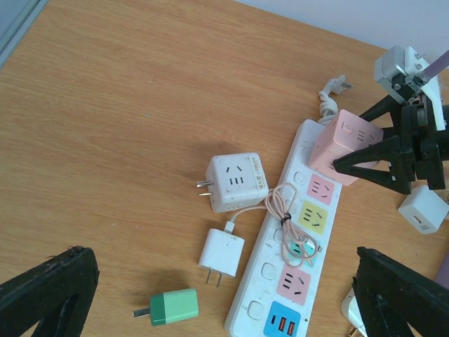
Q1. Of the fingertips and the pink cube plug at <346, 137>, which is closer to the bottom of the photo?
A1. the fingertips

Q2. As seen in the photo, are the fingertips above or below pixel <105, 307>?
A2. above

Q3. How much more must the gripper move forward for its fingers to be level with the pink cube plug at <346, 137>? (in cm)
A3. 22.5 cm

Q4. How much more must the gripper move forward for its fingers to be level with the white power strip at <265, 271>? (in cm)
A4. 14.9 cm

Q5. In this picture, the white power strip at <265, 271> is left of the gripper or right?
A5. right

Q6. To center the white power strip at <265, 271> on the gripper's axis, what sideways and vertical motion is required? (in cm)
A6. right by 4.4 cm; down by 16.1 cm

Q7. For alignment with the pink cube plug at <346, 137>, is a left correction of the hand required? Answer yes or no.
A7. no

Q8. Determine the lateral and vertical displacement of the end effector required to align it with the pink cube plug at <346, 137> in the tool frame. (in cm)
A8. right by 13.7 cm; down by 3.4 cm

